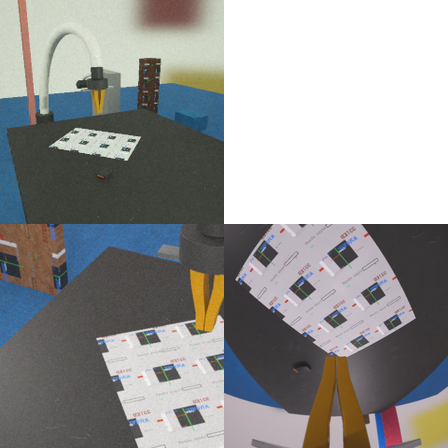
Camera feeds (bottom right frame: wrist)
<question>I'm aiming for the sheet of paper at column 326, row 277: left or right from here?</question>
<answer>That's left.</answer>
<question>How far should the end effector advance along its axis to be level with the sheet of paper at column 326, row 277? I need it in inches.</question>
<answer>4.7 inches from the fingertips.</answer>
